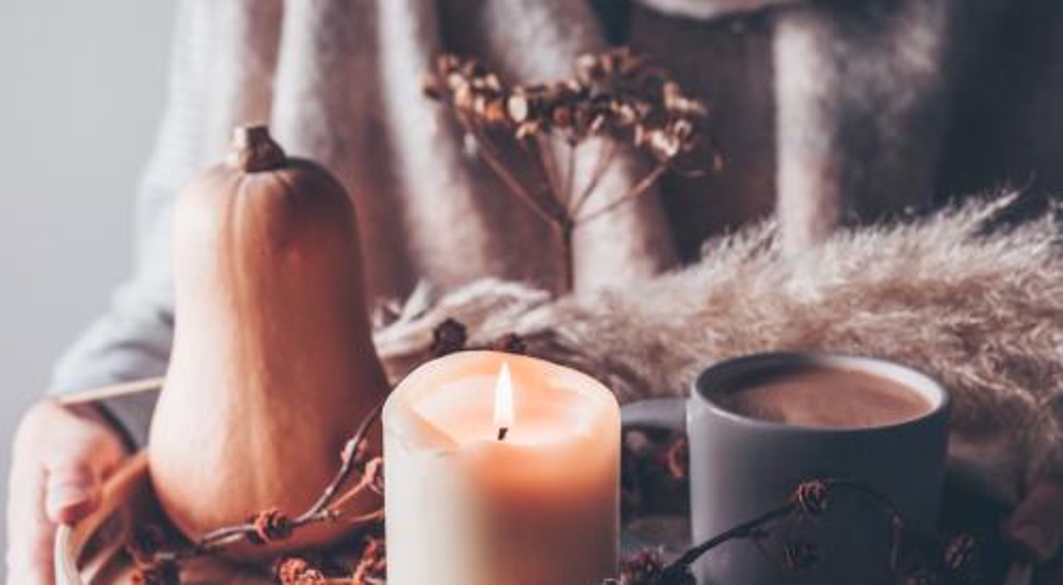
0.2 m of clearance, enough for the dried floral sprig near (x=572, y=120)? Yes.
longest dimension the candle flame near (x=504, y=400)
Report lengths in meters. The longest side of the candle flame near (x=504, y=400) is approximately 0.024 m.
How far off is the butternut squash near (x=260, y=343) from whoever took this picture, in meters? From where the picture was taken, the butternut squash near (x=260, y=343) is about 0.706 m away.
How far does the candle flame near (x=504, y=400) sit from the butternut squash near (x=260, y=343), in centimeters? As the crow flies, the butternut squash near (x=260, y=343) to the candle flame near (x=504, y=400) is 13.7 cm.
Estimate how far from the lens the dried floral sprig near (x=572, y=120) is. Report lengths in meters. From the lens, the dried floral sprig near (x=572, y=120) is about 0.795 m away.
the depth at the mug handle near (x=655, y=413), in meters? Along the camera's viewing axis, the mug handle near (x=655, y=413) is 0.701 m out.
